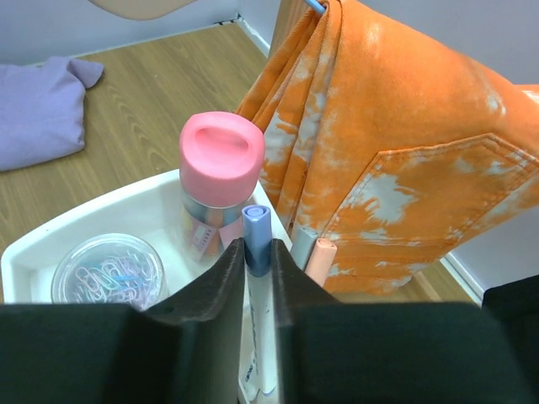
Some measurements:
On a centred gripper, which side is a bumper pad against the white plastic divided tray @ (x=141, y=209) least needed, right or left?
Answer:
right
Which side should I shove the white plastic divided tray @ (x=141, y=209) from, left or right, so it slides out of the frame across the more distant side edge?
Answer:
left
